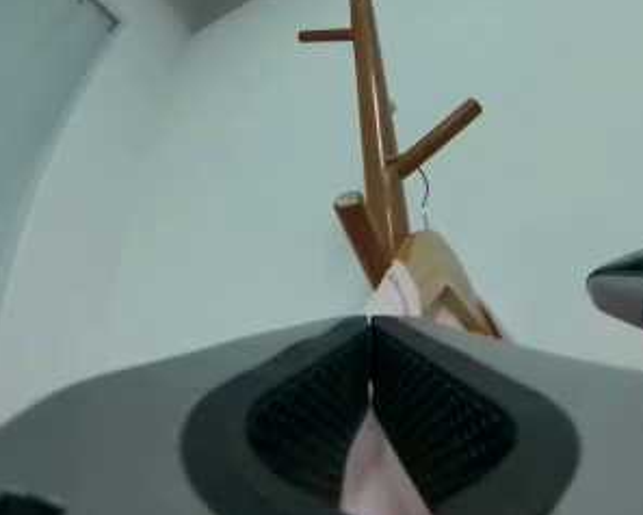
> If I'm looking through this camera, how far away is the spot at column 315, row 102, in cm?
65.2cm
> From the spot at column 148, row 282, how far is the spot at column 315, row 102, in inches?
22.8in
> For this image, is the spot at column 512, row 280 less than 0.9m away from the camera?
Yes
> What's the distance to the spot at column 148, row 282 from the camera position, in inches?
30.6in
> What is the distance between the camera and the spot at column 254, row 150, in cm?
70.4cm
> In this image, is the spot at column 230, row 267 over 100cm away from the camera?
No
